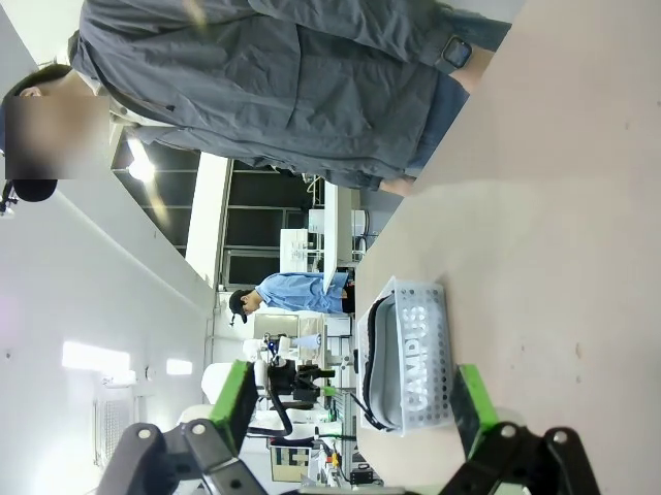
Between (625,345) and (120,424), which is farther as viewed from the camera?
(120,424)

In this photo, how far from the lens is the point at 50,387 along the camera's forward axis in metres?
1.78

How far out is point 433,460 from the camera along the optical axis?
0.49m

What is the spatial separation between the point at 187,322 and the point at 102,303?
2151 mm

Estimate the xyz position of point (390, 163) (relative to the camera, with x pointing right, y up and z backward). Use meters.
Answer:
(0.106, 0.168, -0.643)

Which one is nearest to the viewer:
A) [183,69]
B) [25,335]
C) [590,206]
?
[590,206]

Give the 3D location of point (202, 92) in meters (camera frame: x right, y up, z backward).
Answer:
(-0.200, 0.258, -0.519)

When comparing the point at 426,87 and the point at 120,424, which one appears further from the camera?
the point at 120,424

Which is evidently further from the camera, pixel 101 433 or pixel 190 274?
pixel 190 274

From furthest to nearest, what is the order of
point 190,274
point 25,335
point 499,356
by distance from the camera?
point 190,274 → point 25,335 → point 499,356

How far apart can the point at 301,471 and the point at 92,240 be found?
2554 millimetres

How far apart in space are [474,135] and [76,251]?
8.717ft

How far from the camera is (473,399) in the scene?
4.22 inches

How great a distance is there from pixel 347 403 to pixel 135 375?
81.98 inches

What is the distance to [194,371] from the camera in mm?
4801

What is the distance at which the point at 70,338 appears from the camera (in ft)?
6.84

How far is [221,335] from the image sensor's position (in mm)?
5611

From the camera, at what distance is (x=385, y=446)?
2.490 feet

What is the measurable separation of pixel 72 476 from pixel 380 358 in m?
2.64

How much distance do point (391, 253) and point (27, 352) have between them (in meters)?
2.16

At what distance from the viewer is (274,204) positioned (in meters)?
6.00

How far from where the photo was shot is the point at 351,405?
2304mm

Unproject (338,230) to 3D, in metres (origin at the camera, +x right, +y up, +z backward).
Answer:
(0.035, 0.141, -1.928)
